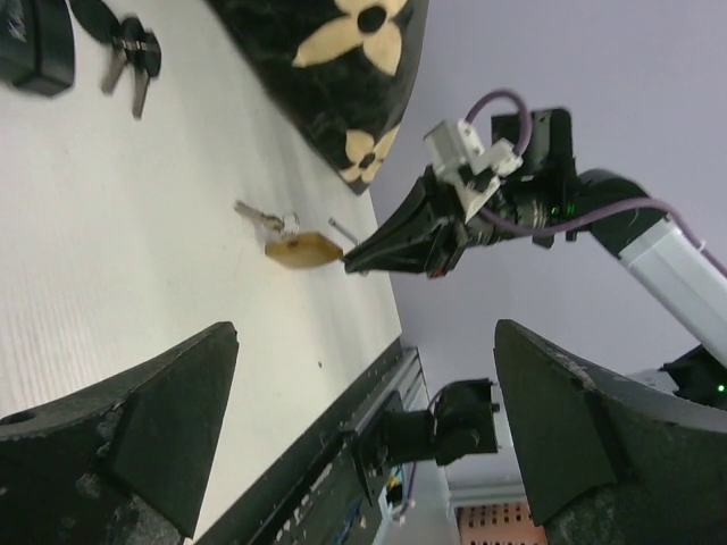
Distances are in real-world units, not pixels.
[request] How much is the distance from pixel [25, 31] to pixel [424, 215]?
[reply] 11.1 inches.
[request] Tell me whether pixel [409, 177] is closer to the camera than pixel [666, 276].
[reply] No.
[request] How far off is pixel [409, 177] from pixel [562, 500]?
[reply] 30.9 inches.
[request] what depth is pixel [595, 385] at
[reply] 3.5 inches.
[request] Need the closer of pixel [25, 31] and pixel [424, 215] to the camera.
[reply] Pixel [25, 31].
